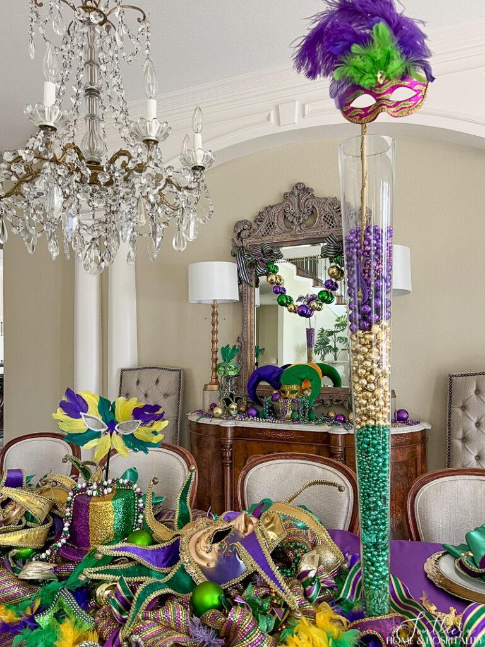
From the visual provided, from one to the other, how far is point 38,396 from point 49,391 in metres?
0.16

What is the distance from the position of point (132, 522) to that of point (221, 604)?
47 centimetres

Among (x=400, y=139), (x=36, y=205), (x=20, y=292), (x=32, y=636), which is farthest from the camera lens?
(x=20, y=292)

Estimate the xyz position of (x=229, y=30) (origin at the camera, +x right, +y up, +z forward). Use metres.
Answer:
(-0.08, 1.78, 3.07)

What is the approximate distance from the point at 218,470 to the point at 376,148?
281cm

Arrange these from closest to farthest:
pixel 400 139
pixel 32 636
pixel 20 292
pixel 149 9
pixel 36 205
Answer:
pixel 32 636 < pixel 36 205 < pixel 149 9 < pixel 400 139 < pixel 20 292

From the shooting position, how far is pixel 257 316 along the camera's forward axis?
3.85m

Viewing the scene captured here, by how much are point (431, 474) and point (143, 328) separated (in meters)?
3.02

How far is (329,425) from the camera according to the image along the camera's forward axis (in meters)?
3.18

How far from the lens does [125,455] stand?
143 cm

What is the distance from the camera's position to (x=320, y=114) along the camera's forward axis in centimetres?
351

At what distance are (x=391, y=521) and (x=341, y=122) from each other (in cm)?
258

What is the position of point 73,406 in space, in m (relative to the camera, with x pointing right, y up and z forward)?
(-0.48, -0.24, 1.44)

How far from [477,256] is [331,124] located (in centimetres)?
131

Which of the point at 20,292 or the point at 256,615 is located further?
the point at 20,292

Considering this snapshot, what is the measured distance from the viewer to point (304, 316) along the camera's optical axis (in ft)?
11.9

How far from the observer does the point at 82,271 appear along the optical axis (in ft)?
14.5

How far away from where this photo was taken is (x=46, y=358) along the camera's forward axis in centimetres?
497

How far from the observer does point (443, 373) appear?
11.0ft

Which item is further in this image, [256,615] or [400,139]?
[400,139]

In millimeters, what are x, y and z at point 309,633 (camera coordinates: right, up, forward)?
(123, -565, 925)

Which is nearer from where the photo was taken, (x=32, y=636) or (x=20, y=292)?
(x=32, y=636)

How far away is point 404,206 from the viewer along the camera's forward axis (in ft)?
11.4
